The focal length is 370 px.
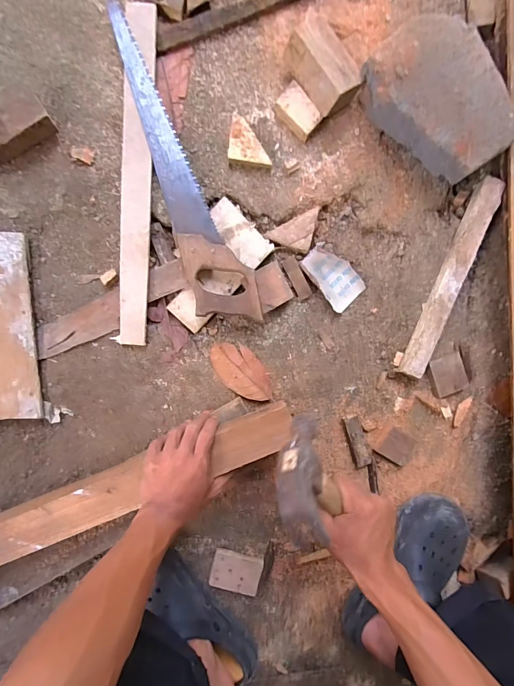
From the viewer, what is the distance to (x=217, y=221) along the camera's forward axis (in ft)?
1.849

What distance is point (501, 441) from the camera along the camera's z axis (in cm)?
58.8

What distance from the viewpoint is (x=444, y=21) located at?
0.504m

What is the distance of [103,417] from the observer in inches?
22.13

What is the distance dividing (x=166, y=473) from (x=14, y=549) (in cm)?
24.3

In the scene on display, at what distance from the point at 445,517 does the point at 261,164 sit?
1.890 feet

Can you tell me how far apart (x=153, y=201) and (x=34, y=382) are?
1.034ft

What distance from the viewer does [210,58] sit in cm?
56.2

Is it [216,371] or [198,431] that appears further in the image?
[216,371]

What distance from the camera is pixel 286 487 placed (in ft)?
1.084

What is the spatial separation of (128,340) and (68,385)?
11.7 centimetres

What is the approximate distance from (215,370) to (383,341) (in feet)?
0.887

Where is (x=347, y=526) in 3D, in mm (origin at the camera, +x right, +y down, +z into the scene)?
(97, 198, 365)

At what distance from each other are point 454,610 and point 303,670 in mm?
297

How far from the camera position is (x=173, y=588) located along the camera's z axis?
497 mm

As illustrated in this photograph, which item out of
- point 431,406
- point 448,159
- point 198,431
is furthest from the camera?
point 431,406

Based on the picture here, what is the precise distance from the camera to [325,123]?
0.569 metres

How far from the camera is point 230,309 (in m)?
0.543

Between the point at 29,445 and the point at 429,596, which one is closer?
the point at 429,596

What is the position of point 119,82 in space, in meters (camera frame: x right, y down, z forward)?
(-0.186, -0.346, 0.555)

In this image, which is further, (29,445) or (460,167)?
(29,445)

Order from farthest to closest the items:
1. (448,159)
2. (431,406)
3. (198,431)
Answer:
(431,406) → (448,159) → (198,431)

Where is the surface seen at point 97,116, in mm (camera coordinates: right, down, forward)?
(-217, -302, 552)
